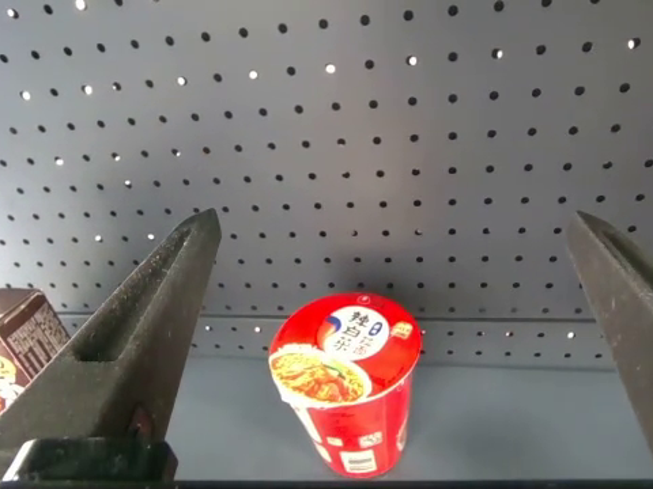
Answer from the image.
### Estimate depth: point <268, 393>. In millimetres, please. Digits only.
401

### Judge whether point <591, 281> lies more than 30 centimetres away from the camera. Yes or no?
no

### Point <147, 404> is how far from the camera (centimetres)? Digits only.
8.5

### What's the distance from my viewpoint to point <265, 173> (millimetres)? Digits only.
326

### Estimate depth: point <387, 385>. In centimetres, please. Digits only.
25.7

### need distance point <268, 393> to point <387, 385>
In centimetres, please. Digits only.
17.6

